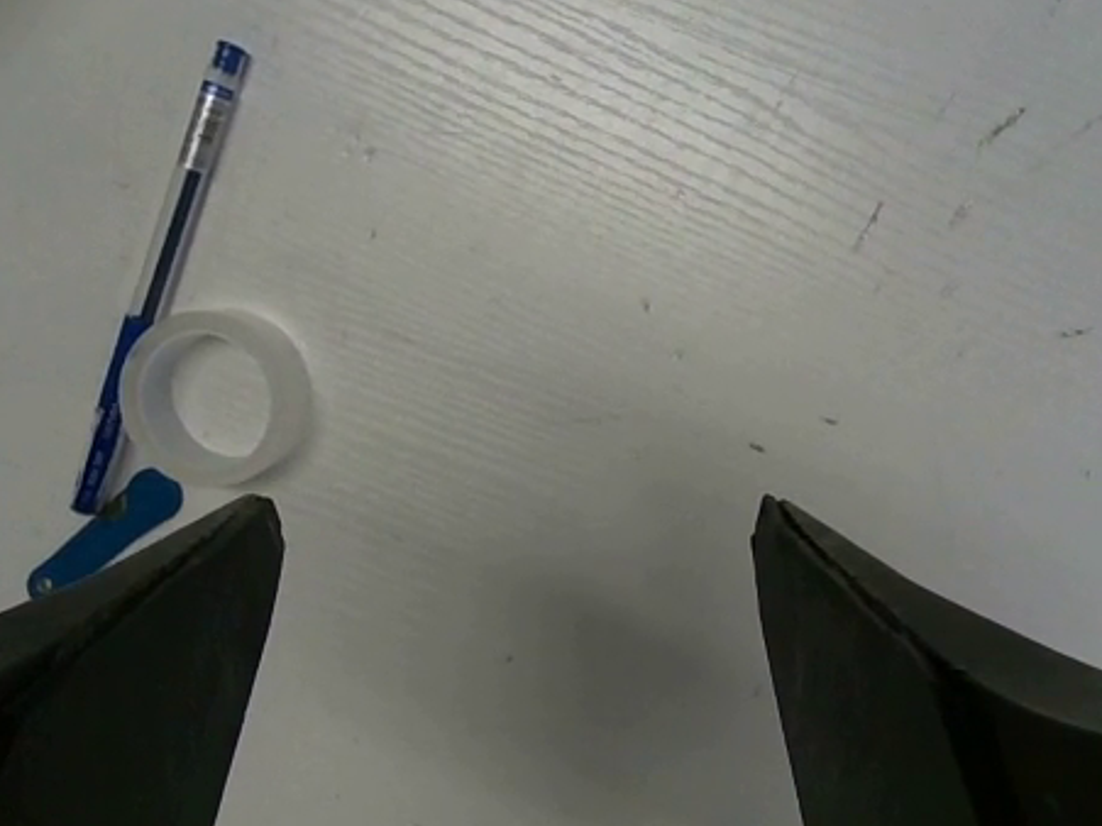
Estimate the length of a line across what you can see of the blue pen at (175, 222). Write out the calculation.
Actual span: about 14.8 cm
Opposite edges: (79, 512), (234, 46)
Apparent span = sqrt((234 - 79)^2 + (512 - 46)^2) = 491 px
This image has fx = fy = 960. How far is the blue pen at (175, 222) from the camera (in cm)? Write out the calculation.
Distance = focal length * actual span / apparent span = 960 * 14.8 / 491 = 28.9 cm
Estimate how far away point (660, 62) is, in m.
0.27
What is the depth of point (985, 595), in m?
0.28
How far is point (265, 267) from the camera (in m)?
0.28
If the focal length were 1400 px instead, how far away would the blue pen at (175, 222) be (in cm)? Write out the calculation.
Distance = focal length * actual span / apparent span = 1400 * 14.8 / 491 = 42.2 cm
